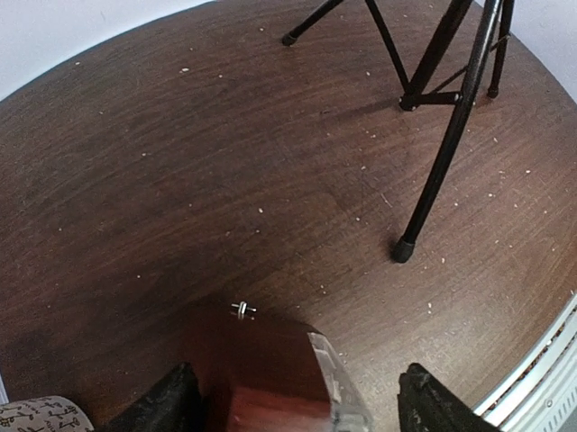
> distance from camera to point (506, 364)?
about 256 mm
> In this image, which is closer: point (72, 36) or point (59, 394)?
point (59, 394)
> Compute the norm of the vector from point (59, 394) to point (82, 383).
about 36 mm
